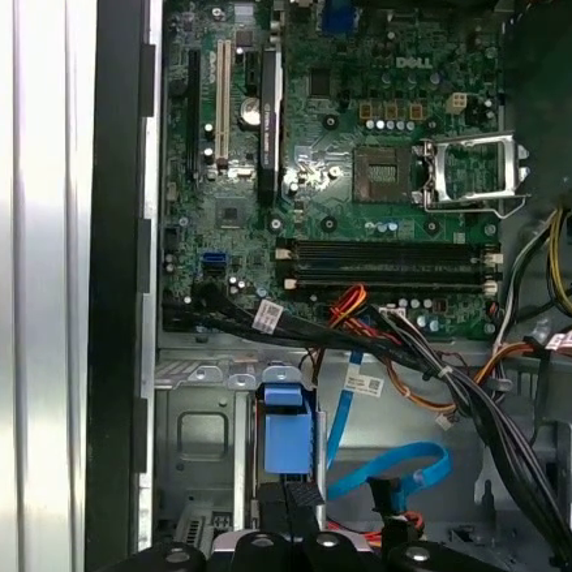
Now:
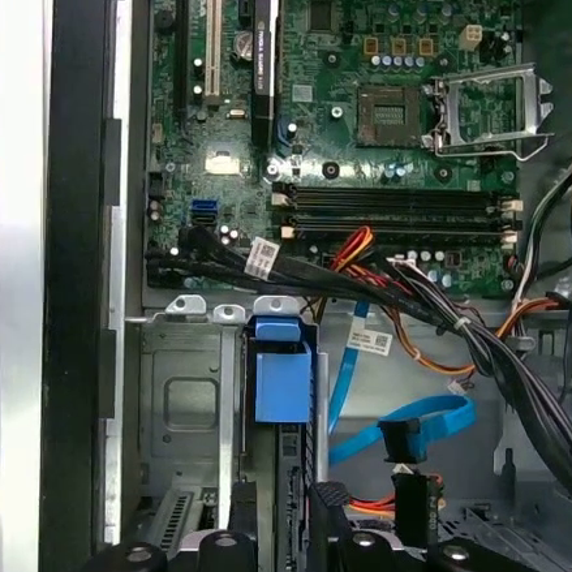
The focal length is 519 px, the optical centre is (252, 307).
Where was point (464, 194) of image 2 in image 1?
[450, 247]
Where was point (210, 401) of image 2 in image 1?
[219, 433]
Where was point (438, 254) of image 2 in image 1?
[426, 302]
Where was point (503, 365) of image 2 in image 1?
[481, 410]
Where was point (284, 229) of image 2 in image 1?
[287, 281]
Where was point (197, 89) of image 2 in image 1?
[208, 151]
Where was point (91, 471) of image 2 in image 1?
[128, 517]
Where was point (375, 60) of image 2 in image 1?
[370, 124]
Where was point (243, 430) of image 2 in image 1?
[253, 474]
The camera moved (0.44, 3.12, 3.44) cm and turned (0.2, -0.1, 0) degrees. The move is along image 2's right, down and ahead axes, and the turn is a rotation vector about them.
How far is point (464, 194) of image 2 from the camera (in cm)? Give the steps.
Match in image 1: (450, 247)
Lens distortion: small
With the camera's turn undone = (450, 247) rotated by (-0.2, 0.1, 0) degrees = (451, 249)
Parallax in y = 249 - 194 = 55 px
Pixels from centre = 249 - 307 = -58 px
Depth = (focal length · move down - pixels from centre · move ahead) / parallax = (519 · 3.12 - (-58) · 3.44) / 55 = (1619.28 - (-199.52)) / 55 = 1818.8 / 55 = 33.1 cm
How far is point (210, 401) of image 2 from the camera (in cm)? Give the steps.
Match in image 1: (219, 433)
Lens distortion: small
With the camera's turn undone = (219, 433) rotated by (-0.2, 0.1, 0) degrees = (220, 435)
Parallax in y = 435 - 401 = 34 px
Pixels from centre = 435 - 307 = 128 px
Depth = (focal length · move down - pixels from centre · move ahead) / parallax = (519 · 3.12 - 128 · 3.44) / 34 = (1619.28 - 440.32) / 34 = 1178.96 / 34 = 34.7 cm
